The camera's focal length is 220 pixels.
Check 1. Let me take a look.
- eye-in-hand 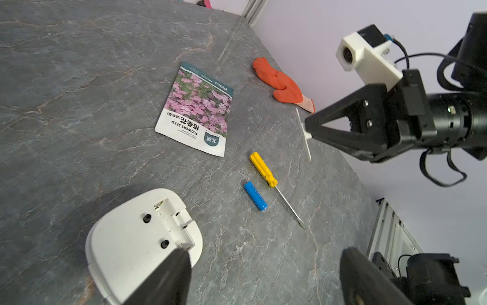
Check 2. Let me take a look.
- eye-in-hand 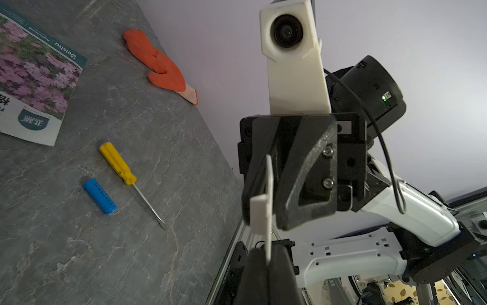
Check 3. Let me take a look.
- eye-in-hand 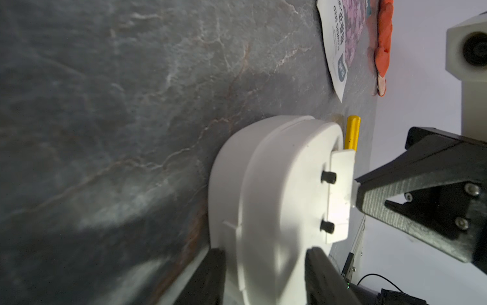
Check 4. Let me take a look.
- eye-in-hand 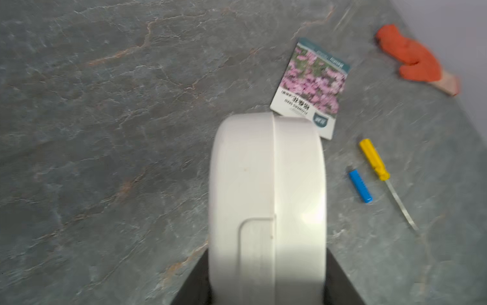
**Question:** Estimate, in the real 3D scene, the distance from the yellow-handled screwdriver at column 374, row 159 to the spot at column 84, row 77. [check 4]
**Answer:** 0.431 m

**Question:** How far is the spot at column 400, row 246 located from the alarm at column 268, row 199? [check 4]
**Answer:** 0.360 m

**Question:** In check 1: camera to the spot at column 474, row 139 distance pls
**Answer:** 0.187 m

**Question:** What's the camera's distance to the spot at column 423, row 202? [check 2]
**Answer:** 0.286 m

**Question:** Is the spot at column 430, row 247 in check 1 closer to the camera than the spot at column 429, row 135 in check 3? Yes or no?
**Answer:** no

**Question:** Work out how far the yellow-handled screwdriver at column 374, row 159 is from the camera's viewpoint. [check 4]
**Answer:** 0.337 m

